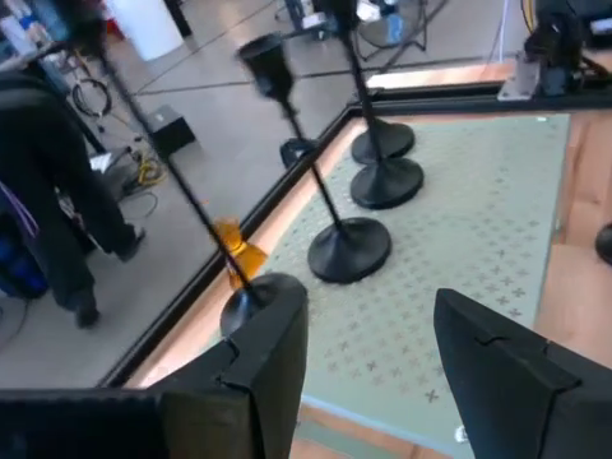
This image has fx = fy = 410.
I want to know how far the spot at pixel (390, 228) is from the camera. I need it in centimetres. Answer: About 33 centimetres from the camera.
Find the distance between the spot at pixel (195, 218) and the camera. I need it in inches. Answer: Somewhere near 101 inches.
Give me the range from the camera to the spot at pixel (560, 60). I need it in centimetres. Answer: Close to 56 centimetres.
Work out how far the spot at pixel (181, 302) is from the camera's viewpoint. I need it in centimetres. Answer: Roughly 56 centimetres from the viewpoint.
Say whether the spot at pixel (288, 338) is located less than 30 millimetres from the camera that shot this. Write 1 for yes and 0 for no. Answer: 0
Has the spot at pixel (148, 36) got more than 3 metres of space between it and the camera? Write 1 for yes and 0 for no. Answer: 1
